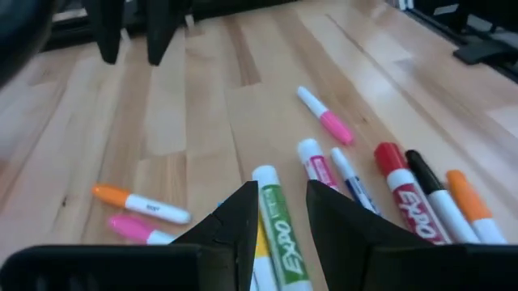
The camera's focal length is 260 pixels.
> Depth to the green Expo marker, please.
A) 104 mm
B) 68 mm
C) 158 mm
C) 158 mm
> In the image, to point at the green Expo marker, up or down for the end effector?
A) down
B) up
A) down
